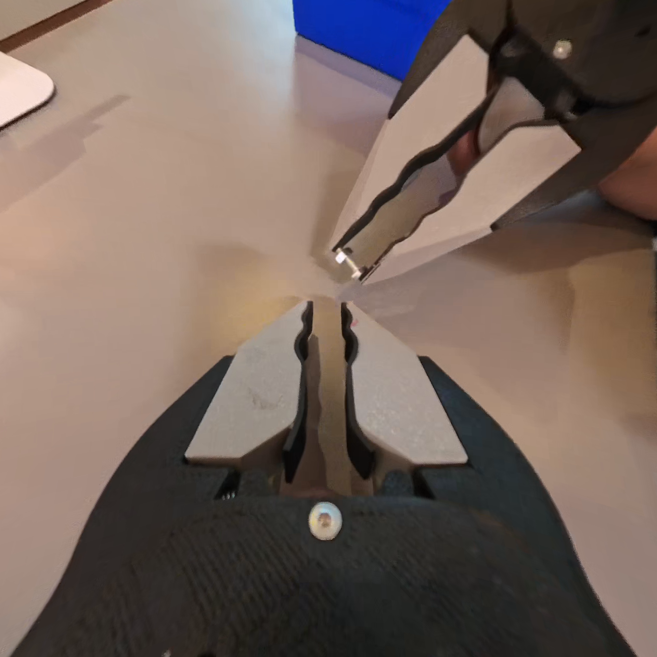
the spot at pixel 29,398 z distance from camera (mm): 142
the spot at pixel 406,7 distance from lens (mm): 240
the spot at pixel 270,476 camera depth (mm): 72
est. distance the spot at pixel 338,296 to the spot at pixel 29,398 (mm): 177
